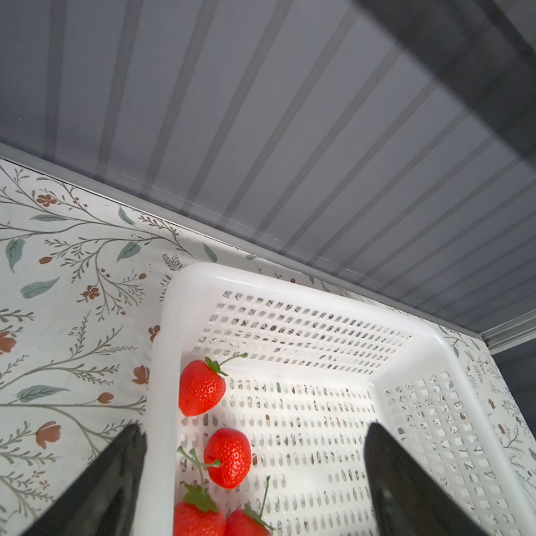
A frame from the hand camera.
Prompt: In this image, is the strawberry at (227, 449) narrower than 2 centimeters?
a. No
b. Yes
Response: a

